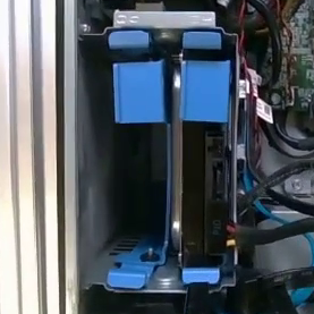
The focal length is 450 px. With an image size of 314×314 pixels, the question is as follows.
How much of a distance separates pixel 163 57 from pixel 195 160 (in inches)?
1.90

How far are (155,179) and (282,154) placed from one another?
96 millimetres

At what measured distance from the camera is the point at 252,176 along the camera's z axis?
24.9 cm

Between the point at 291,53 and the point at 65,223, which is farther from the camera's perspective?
the point at 291,53

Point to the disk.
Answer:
[204, 173]

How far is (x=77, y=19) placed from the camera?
0.190 metres

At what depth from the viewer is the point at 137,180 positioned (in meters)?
0.332

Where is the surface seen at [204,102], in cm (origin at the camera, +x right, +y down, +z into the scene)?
(2.1, -2.3, 19.4)

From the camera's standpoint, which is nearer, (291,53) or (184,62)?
(184,62)

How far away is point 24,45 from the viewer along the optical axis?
1.186ft

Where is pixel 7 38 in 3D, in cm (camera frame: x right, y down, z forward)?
(-11.5, -9.2, 36.2)

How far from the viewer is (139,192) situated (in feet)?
1.096

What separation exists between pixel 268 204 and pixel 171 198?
0.063m

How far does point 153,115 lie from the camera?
19.6cm

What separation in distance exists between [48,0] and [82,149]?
0.203 m

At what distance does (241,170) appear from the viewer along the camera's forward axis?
24.1 cm

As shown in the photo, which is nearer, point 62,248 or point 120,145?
point 62,248

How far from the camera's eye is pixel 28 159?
362 millimetres
